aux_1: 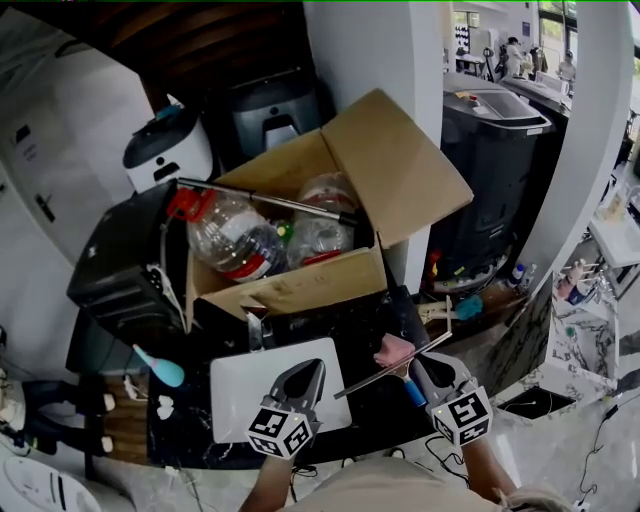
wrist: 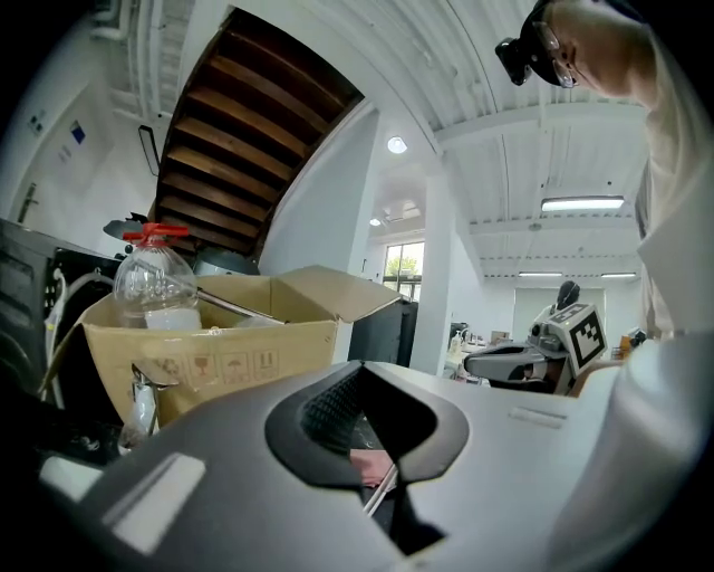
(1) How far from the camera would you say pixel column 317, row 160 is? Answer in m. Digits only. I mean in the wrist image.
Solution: 1.47
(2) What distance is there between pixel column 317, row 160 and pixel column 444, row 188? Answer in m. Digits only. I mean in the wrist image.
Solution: 1.30
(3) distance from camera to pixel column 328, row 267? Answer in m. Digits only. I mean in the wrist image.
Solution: 0.87
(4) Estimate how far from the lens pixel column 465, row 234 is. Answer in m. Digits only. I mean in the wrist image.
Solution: 2.49
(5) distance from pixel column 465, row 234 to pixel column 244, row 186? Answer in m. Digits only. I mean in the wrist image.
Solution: 3.09
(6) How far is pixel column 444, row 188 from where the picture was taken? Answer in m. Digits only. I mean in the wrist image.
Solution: 1.39
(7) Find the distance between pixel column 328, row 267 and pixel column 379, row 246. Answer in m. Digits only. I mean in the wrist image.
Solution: 5.21
